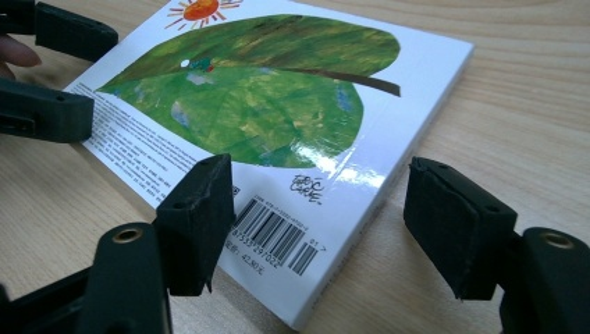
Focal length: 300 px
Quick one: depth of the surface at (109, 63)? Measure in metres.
About 0.178 metres
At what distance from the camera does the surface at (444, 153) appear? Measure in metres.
About 0.121 metres
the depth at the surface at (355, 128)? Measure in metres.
About 0.100 metres
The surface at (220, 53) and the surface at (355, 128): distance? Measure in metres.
About 0.093 metres
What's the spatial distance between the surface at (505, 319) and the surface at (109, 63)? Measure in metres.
About 0.214 metres
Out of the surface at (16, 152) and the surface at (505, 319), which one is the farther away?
The surface at (16, 152)
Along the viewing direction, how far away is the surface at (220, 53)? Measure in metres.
About 0.157 metres
